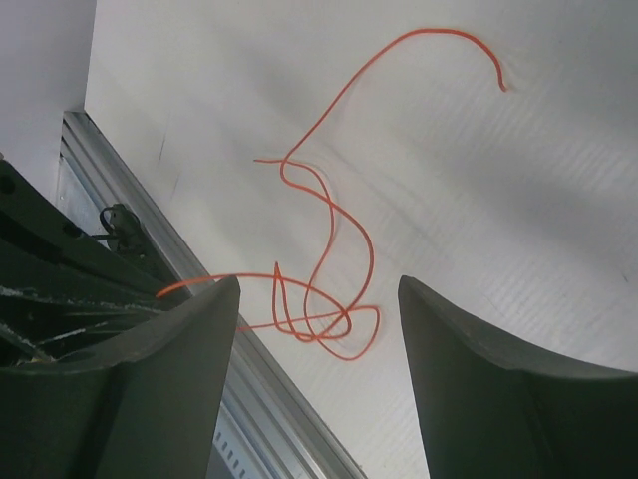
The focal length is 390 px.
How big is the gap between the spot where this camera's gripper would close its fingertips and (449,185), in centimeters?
11.4

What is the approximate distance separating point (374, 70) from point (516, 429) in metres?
0.22

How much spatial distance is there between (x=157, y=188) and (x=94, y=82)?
0.658ft

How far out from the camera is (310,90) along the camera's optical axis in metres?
0.27

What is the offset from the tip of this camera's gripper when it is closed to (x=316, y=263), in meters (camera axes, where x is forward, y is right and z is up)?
(0.144, -0.001, 0.003)

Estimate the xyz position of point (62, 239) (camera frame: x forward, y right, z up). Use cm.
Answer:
(18.2, -12.2, 0.3)

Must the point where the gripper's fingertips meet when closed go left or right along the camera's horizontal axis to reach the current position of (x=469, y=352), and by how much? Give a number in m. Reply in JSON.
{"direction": "right", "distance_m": 0.032}

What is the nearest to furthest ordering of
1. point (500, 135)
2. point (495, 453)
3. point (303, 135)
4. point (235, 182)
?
point (495, 453), point (500, 135), point (303, 135), point (235, 182)

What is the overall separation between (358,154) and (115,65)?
37.1 centimetres

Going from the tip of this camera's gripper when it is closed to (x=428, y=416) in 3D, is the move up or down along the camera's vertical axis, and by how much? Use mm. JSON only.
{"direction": "down", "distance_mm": 32}

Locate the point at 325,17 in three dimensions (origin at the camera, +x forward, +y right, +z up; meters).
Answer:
(0.256, 0.003, 0.151)

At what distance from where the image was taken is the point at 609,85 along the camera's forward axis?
0.547 feet

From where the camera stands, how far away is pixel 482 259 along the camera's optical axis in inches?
8.37

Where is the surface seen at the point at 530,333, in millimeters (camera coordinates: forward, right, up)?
(202, 110, -46)

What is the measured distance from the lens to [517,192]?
19.6 centimetres

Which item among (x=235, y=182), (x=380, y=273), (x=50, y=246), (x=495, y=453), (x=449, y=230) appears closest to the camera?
(x=495, y=453)

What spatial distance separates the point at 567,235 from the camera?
185 mm

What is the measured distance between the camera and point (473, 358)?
7.8cm

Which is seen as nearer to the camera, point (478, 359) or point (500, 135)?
point (478, 359)

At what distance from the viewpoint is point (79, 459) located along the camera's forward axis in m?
0.06

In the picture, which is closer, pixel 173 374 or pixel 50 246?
pixel 173 374

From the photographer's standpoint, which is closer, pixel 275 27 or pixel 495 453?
pixel 495 453

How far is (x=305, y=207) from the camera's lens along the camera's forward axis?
0.957 feet

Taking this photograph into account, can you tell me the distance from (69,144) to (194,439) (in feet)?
2.07

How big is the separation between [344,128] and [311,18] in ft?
0.26

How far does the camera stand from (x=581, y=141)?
176 mm

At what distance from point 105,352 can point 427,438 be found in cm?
8.9
